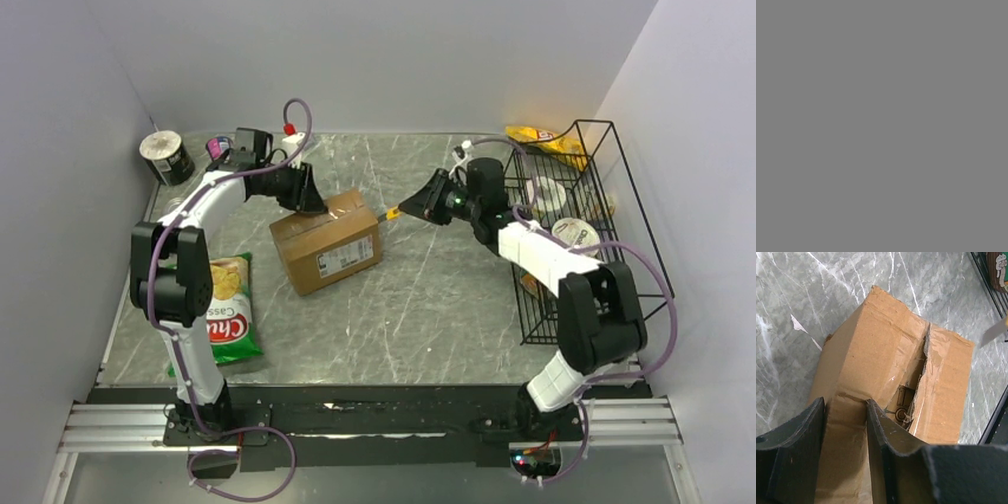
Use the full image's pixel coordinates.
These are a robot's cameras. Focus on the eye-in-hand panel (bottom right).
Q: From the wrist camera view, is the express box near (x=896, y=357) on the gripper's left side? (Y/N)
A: N.
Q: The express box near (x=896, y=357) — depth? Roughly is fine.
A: 15 centimeters.
